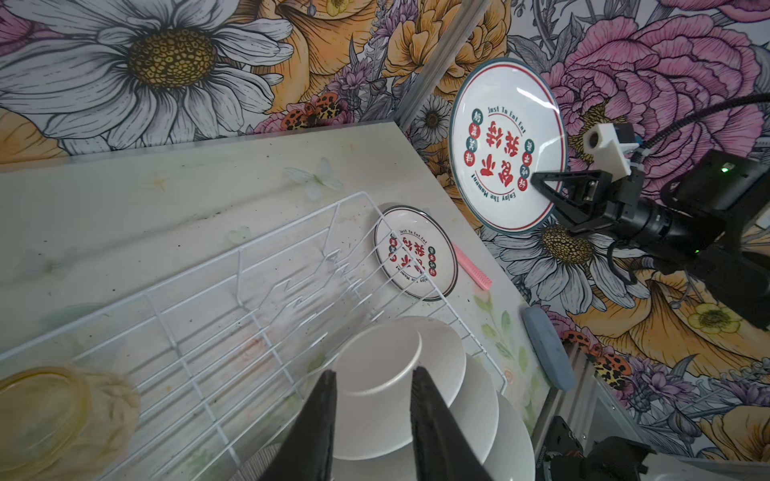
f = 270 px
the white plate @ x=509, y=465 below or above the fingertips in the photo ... below
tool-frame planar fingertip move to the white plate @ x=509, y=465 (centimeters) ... right 13 and down 21
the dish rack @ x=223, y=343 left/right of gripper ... left
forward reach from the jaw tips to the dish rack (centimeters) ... 19
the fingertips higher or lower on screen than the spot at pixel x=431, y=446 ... higher
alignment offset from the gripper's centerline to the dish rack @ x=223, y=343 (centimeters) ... left 19 and down 18
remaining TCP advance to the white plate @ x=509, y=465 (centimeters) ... 7
